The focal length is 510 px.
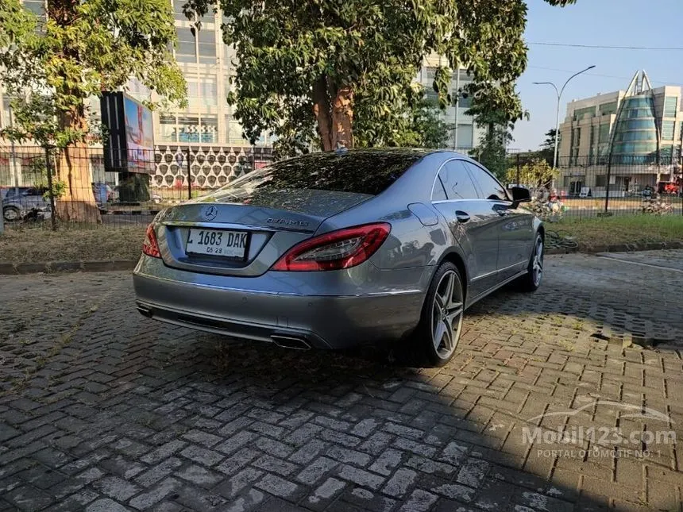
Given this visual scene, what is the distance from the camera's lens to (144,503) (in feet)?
6.81

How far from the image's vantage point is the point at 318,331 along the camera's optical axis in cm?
274

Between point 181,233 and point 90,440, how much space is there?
127 cm

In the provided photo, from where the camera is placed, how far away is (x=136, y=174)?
23.3 m

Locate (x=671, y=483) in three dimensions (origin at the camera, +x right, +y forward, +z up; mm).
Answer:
(1433, 2225, -990)

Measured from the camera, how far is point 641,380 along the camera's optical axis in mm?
3361

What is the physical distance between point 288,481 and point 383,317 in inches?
41.8

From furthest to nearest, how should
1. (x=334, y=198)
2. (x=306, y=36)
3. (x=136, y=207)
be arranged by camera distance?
(x=136, y=207)
(x=306, y=36)
(x=334, y=198)

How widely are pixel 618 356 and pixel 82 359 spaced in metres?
3.99

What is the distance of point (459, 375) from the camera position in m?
3.45

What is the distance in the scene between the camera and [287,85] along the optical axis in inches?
332

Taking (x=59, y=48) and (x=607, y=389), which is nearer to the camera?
(x=607, y=389)

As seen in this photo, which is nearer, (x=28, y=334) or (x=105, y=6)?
(x=28, y=334)

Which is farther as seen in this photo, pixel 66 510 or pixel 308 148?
pixel 308 148

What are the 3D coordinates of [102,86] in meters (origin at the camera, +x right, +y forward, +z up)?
(-6.21, 13.27, 4.40)

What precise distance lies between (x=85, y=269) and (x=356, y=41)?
535 cm

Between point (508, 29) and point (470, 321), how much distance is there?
21.3 ft

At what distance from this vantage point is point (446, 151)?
446 centimetres

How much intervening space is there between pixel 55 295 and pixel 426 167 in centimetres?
476

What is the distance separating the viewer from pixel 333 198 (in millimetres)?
3109

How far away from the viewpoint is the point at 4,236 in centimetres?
1073

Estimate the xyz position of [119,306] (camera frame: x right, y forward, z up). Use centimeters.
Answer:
(-239, 550, -55)

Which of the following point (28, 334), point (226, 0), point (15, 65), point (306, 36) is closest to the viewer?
point (28, 334)
